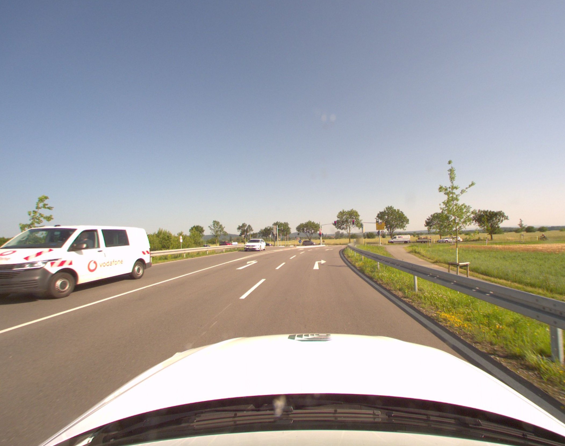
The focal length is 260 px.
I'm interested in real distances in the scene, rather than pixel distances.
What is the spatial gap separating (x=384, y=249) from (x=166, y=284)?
145 feet

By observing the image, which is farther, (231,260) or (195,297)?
(231,260)

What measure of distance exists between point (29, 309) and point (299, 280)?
6.64 m

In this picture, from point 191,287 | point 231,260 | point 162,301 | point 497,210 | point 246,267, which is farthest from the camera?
point 497,210

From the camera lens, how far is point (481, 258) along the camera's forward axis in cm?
2517

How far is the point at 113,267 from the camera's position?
29.5ft

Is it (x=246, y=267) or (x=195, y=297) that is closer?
(x=195, y=297)

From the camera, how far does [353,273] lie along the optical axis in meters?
10.4

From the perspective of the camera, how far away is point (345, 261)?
51.5 feet

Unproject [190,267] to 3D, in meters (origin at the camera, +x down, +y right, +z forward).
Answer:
(2.34, -4.81, 14.15)

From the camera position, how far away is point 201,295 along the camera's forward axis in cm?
701

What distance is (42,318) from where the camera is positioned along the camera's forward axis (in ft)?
17.7

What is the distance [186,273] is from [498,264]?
25016 millimetres

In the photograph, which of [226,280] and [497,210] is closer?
[226,280]

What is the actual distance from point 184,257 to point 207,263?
5.24 meters

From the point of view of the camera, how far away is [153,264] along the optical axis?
11251 mm

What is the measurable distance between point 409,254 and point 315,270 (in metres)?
31.6

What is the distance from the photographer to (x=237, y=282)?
28.5 ft

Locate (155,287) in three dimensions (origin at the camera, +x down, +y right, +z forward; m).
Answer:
(2.00, -3.88, 8.36)

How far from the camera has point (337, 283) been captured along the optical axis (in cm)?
821

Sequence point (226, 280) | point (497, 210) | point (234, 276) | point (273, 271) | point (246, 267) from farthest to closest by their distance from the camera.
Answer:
point (497, 210) > point (246, 267) > point (273, 271) > point (234, 276) > point (226, 280)

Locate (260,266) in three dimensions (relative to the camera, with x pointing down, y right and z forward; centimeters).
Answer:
(229, -113, 1396)

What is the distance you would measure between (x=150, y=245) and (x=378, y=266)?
9364 mm
